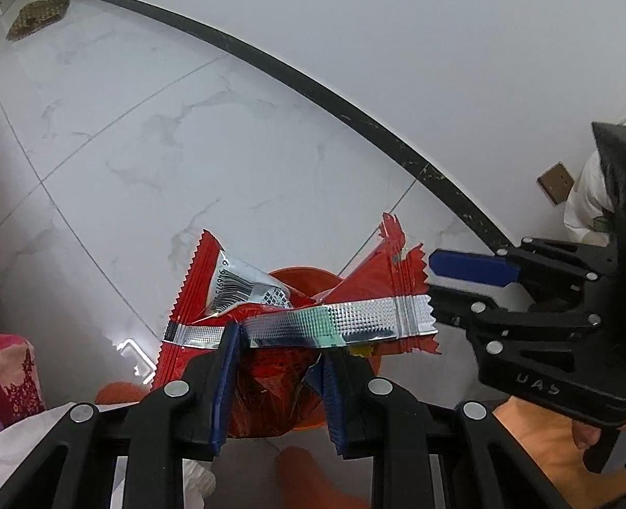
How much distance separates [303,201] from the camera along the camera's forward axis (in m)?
0.797

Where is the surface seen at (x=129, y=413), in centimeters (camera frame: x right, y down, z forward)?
(-4.5, 4.1, 6.3)

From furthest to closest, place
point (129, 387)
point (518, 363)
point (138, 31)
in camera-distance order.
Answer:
1. point (138, 31)
2. point (129, 387)
3. point (518, 363)

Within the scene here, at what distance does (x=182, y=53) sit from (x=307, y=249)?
896 millimetres

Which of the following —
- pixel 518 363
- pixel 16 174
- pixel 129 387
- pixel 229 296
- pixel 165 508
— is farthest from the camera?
pixel 16 174

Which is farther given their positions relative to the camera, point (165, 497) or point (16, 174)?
point (16, 174)

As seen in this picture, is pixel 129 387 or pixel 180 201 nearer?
pixel 129 387

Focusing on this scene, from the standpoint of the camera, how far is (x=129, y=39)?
93.5 cm

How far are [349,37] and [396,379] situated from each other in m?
0.875

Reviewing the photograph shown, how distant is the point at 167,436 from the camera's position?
5.6 centimetres

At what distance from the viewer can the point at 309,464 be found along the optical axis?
1.679ft

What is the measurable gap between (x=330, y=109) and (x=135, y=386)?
93.3 centimetres

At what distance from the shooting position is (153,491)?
4.1 centimetres

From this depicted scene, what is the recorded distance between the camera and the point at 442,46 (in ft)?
1.870

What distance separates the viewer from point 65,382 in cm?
50.1

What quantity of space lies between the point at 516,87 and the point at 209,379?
772mm

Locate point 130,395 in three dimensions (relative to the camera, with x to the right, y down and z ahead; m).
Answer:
(-0.357, 0.287, 0.511)

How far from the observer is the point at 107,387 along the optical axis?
1.697 ft

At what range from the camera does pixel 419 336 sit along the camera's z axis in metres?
0.090

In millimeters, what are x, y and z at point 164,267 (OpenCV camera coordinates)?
(-333, 29, 655)

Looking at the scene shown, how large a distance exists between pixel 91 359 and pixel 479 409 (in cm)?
73.1

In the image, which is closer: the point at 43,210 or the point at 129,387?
the point at 129,387

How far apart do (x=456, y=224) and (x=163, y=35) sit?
4.336 feet
